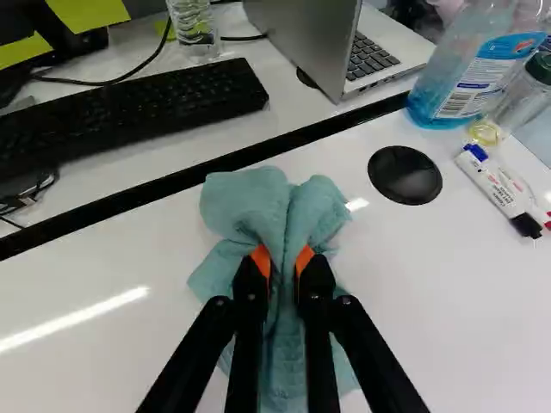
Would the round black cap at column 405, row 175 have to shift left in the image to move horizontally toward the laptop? yes
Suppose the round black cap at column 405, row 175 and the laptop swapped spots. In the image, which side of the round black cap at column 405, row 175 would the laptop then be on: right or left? right
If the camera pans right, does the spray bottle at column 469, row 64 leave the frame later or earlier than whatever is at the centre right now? later
